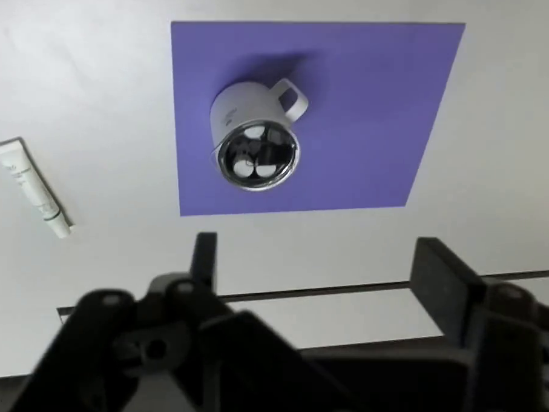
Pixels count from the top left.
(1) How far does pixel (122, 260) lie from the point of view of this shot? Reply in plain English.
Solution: About 63.9 centimetres from the camera.
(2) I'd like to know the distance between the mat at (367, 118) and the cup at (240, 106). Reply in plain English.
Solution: 18.9 centimetres or so.
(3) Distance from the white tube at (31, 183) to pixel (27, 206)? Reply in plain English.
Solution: Straight line: 5.3 centimetres.
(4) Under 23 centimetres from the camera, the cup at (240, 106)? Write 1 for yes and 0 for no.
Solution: 0
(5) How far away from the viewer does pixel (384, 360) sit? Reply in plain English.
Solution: Roughly 9.8 centimetres from the viewpoint.
